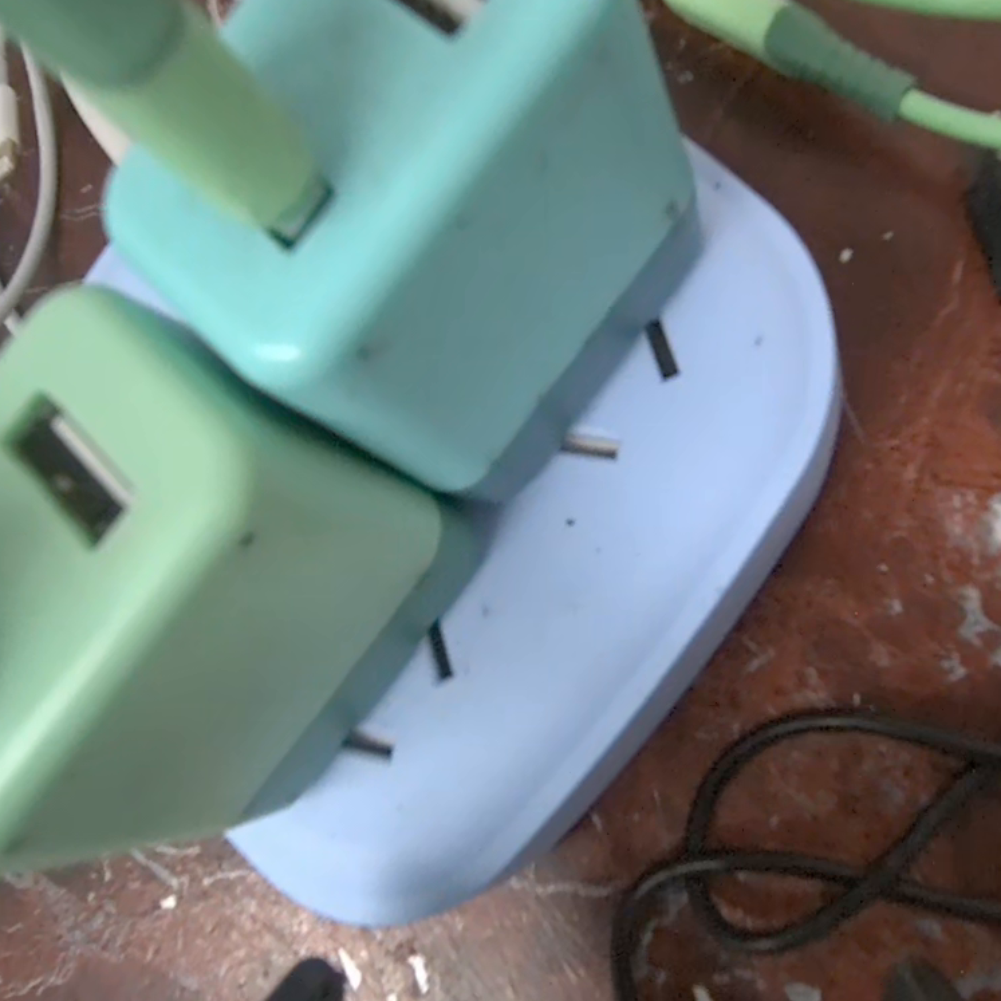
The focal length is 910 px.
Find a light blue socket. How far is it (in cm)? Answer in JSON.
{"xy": [602, 650], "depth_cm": 10.1}
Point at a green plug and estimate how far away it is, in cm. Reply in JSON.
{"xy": [142, 580], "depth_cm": 6.4}
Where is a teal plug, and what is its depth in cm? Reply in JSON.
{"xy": [448, 174], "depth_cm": 6.3}
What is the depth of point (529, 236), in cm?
7.3
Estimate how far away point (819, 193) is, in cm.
13.7
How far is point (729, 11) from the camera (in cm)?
13.1
